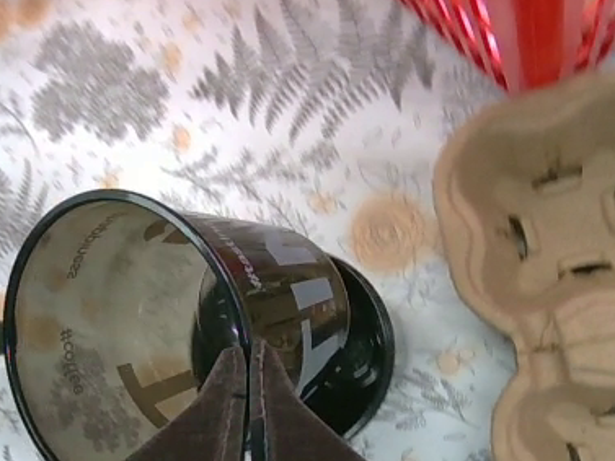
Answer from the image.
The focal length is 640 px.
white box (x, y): not visible
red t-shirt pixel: not in the image
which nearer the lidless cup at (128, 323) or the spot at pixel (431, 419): the lidless cup at (128, 323)
